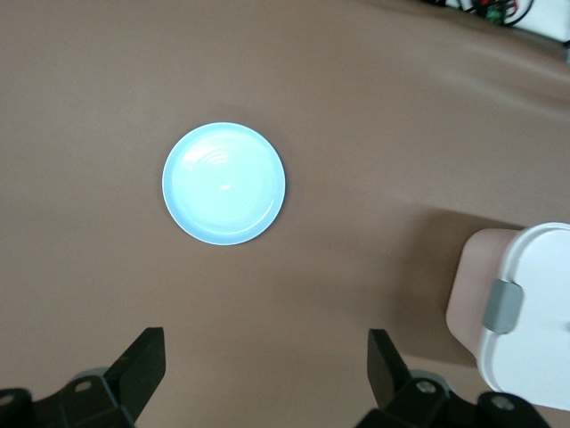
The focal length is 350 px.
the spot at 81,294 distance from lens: 54cm
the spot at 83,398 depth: 10cm
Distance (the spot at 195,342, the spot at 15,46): 52cm
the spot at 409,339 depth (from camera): 59cm
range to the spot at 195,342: 56cm
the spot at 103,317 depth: 55cm
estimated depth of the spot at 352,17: 53cm
